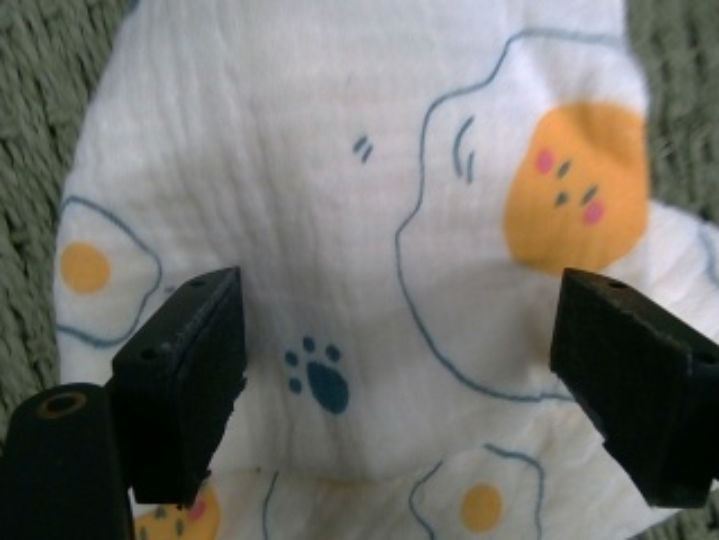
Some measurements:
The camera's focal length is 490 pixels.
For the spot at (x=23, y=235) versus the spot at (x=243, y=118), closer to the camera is the spot at (x=243, y=118).
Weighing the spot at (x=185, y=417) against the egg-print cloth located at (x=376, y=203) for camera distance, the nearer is the spot at (x=185, y=417).
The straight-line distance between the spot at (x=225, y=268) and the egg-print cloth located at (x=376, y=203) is 32 mm.
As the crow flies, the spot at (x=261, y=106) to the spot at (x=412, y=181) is 31 mm.
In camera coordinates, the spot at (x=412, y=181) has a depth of 91 mm.
